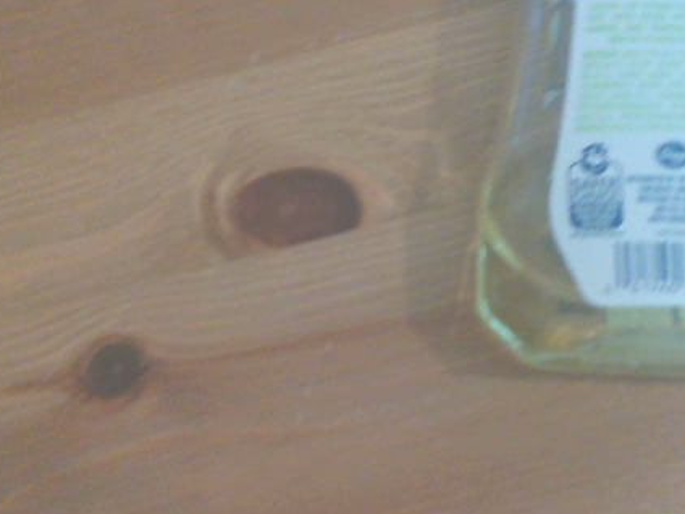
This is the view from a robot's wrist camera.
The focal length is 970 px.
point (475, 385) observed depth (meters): 0.228
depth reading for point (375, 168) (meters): 0.238
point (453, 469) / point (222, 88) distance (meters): 0.108
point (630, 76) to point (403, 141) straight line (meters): 0.056
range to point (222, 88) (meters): 0.243
